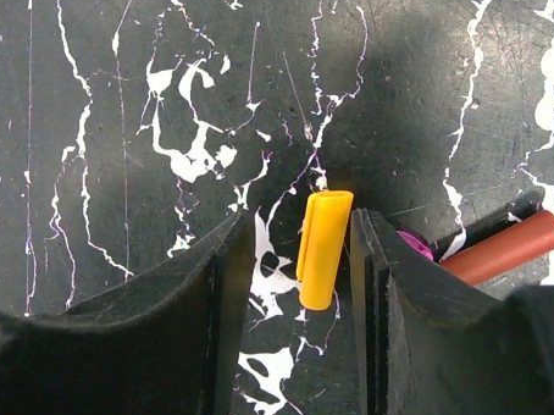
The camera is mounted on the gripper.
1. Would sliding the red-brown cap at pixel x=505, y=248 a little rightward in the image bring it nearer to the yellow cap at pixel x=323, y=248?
no
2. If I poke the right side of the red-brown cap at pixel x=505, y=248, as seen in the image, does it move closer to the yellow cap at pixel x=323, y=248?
yes
